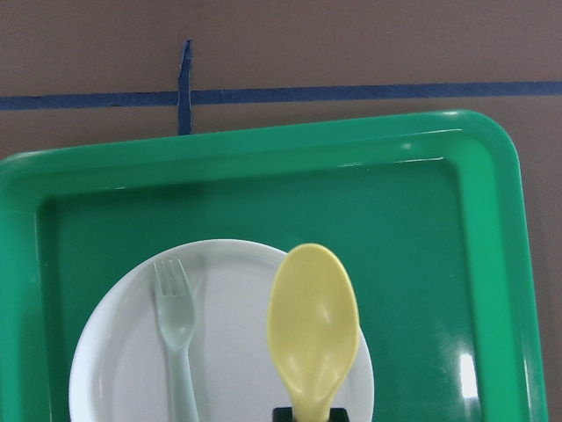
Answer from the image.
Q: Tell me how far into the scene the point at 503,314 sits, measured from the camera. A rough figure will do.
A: 10 inches.
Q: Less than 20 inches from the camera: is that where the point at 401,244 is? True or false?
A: True.
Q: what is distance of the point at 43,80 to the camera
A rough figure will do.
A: 11 inches.
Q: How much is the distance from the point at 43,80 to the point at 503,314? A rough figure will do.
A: 14 inches.
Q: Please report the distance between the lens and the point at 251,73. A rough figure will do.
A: 11 inches.
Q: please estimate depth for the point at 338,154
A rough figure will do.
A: 10 inches.
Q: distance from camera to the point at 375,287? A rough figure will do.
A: 11 inches.
